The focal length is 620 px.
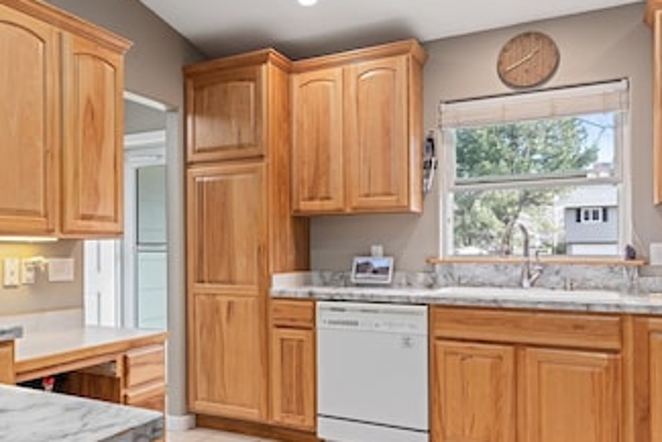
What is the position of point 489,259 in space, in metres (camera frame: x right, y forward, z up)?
(0.89, 3.83, -0.23)

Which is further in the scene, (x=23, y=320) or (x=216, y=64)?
(x=216, y=64)

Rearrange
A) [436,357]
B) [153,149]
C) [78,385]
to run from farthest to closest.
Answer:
[153,149] > [436,357] > [78,385]

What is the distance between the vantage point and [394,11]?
3.71 m

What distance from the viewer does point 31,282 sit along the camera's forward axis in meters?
2.79

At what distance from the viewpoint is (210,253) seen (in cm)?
382

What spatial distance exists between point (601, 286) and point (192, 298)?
2319 millimetres

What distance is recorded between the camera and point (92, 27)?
281cm

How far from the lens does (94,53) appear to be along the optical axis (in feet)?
9.38

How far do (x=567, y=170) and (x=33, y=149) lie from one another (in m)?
2.88

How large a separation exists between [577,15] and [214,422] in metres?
3.18

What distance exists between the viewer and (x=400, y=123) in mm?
3711

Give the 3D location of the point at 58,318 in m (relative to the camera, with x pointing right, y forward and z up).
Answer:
(-1.38, 2.94, -0.49)

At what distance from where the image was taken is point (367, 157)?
378 centimetres

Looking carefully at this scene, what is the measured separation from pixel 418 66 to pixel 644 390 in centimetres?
210

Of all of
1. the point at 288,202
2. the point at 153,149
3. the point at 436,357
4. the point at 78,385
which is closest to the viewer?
the point at 78,385

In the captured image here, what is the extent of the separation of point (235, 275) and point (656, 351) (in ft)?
7.03

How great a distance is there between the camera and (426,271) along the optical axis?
396 cm

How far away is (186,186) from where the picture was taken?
3924 millimetres

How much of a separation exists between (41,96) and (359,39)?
2133 millimetres

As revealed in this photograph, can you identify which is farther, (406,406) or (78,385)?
(406,406)

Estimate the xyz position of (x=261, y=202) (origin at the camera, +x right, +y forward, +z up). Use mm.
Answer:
(-431, 3704, 108)

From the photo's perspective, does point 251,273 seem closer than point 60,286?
No
